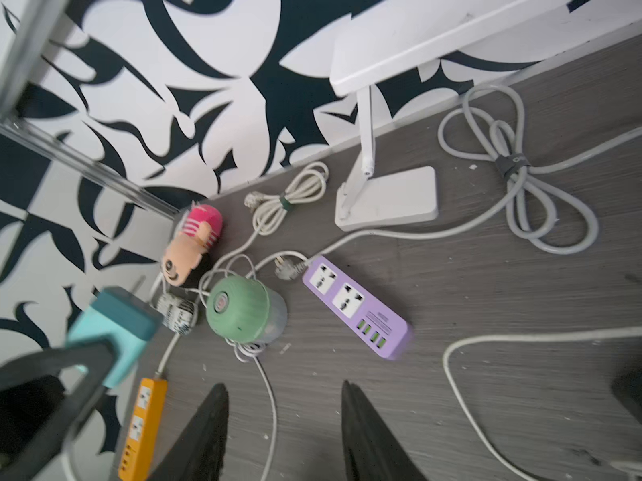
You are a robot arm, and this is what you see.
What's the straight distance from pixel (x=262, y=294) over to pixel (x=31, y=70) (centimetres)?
54.4 centimetres
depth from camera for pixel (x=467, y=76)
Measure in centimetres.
42.4 centimetres
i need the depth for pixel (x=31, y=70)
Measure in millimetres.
410 millimetres
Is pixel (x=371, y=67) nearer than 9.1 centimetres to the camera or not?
No
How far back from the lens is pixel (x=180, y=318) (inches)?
19.5 inches
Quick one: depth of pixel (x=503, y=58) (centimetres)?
40.3 centimetres
